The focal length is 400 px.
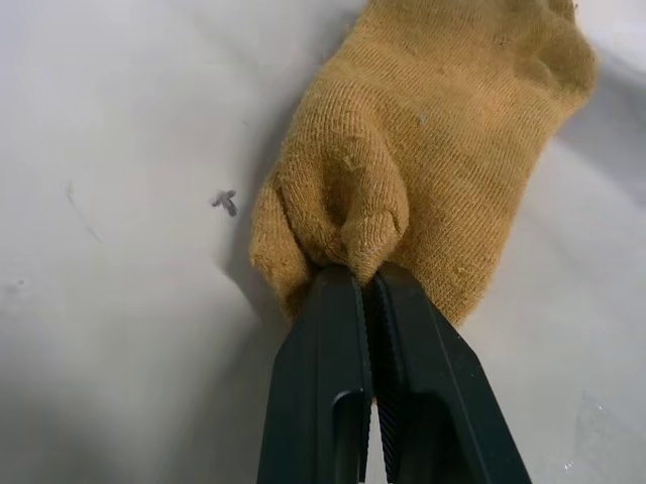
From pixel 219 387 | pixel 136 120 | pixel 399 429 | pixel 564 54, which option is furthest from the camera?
pixel 564 54

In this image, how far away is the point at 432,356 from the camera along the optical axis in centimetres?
6.5

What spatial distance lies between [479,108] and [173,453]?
0.414 ft

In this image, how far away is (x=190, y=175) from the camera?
0.350ft

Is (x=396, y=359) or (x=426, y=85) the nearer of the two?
(x=396, y=359)

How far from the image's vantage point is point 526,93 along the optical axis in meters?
0.138

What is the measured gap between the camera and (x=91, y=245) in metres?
0.096

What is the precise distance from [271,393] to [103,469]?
4.4cm

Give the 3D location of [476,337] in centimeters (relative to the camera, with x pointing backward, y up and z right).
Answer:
(-9.7, -2.3, 3.8)

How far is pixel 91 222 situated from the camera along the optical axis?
98 mm

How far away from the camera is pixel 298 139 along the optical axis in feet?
0.335

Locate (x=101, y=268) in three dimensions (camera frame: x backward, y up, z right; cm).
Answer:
(-9.4, -0.6, -5.3)

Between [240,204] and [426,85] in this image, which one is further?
[426,85]

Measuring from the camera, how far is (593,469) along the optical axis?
0.095 meters

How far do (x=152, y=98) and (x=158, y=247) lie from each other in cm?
5.1

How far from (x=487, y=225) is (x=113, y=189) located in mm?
97

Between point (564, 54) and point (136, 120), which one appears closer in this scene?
point (136, 120)

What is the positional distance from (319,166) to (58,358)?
7.2 cm

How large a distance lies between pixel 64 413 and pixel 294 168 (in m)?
0.073

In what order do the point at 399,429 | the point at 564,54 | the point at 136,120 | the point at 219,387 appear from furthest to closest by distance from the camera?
the point at 564,54 → the point at 136,120 → the point at 219,387 → the point at 399,429

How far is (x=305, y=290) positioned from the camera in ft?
0.307

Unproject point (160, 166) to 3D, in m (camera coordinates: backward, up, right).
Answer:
(-0.107, 0.021, -0.044)

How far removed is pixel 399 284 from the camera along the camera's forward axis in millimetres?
78
